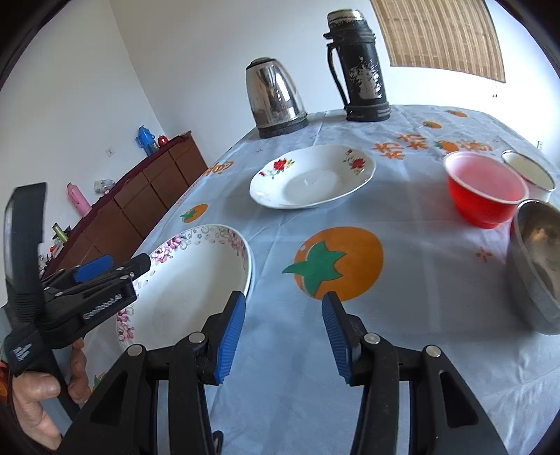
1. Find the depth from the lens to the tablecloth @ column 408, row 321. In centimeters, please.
13.7
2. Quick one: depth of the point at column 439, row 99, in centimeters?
112.1
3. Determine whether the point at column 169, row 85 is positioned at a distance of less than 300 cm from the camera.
Yes.
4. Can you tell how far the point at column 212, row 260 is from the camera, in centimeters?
23.9
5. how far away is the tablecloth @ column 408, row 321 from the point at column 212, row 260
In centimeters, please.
20.8
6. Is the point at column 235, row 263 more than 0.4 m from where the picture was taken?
No.
